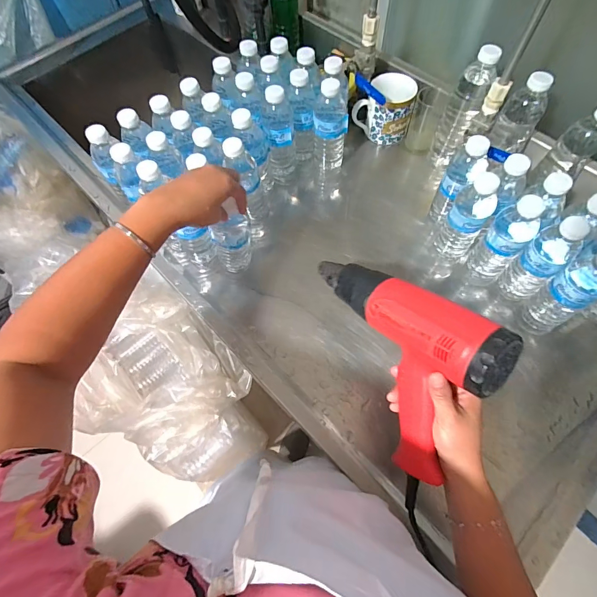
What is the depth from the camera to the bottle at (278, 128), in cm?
65.1
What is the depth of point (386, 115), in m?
0.673
